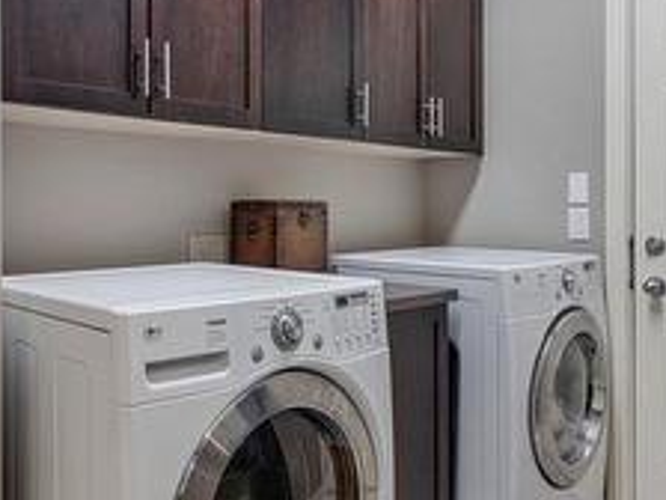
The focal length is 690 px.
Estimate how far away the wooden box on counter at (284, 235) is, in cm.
214.6
